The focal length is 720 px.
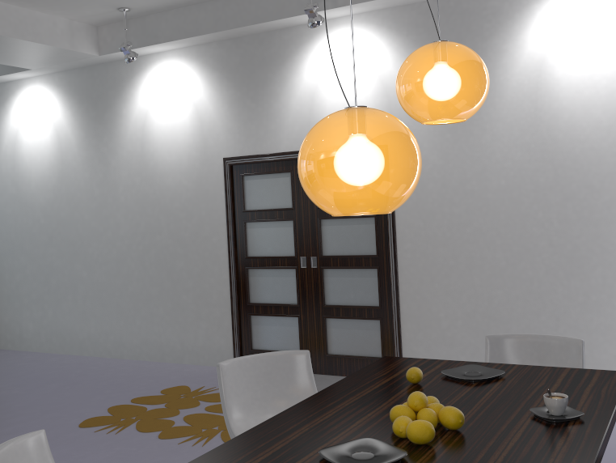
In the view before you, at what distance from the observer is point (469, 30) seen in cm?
576

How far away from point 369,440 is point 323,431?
22cm

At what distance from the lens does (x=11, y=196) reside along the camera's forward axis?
849cm

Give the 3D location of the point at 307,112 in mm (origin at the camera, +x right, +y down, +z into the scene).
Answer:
(-4, -1089, 6512)

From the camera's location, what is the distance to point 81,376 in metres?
7.02

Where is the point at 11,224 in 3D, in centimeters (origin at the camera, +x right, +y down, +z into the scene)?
(-354, -8, 851)

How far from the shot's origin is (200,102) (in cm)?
708

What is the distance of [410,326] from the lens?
6.16 m

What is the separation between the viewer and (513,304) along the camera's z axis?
226 inches

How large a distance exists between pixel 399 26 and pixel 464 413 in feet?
13.7

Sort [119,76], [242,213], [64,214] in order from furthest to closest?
1. [64,214]
2. [119,76]
3. [242,213]

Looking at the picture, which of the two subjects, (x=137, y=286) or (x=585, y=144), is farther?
(x=137, y=286)

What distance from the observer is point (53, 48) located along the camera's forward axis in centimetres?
684

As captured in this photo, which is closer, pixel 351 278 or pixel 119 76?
pixel 351 278

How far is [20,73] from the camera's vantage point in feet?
26.0

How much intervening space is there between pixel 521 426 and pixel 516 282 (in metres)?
3.40

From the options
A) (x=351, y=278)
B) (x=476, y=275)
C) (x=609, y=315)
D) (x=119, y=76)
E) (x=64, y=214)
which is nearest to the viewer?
(x=609, y=315)

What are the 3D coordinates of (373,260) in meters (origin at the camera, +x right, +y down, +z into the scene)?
(0.58, 0.25, 6.30)

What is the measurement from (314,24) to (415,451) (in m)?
4.23

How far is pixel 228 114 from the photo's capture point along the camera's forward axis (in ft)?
22.7

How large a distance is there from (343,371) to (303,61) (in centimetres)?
284

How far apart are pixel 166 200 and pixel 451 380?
4.84m

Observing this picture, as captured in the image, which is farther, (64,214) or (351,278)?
(64,214)
